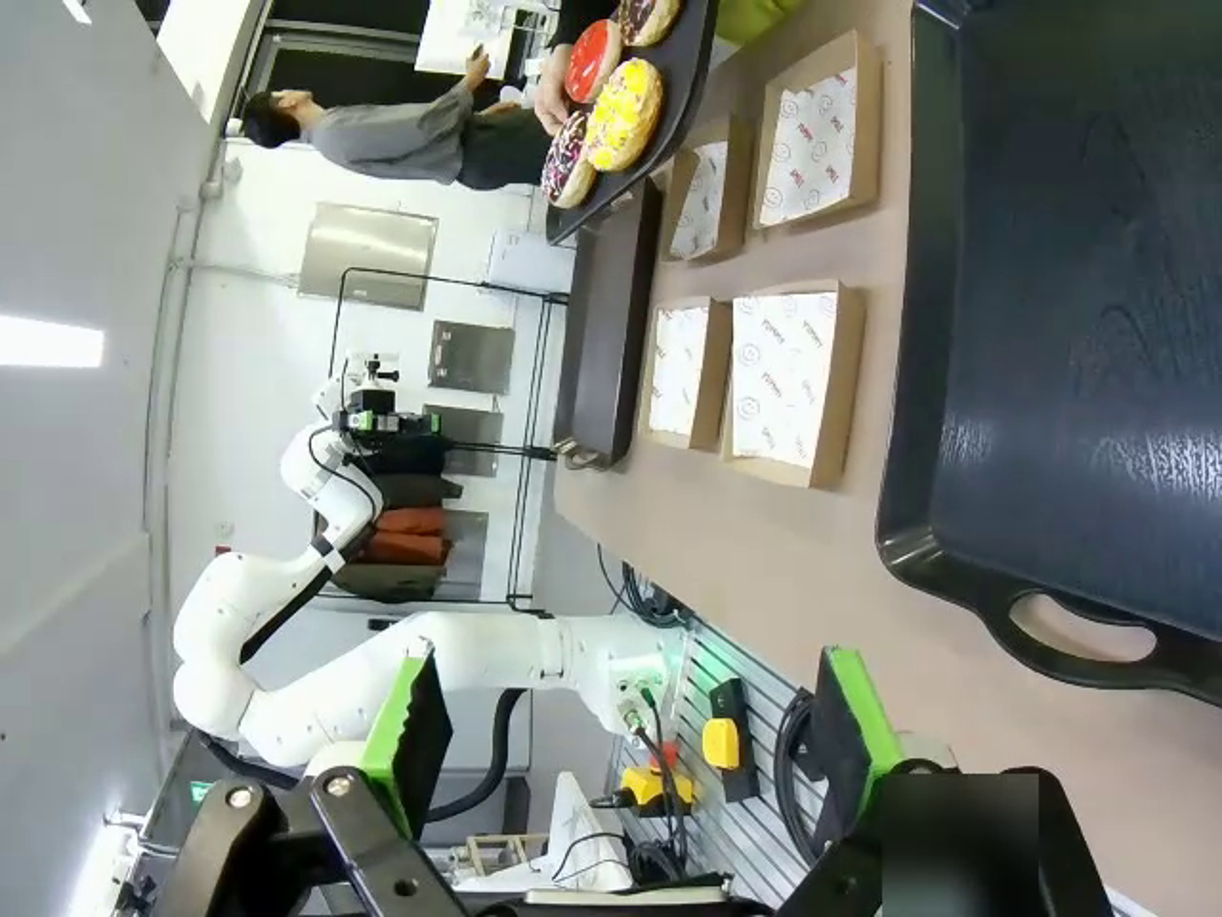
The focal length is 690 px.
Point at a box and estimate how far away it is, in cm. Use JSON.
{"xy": [795, 358], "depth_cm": 52.0}
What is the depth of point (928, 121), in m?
0.362
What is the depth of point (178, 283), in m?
3.445
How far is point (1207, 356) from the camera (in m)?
0.214
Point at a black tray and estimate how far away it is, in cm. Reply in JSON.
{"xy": [1054, 459], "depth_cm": 29.6}
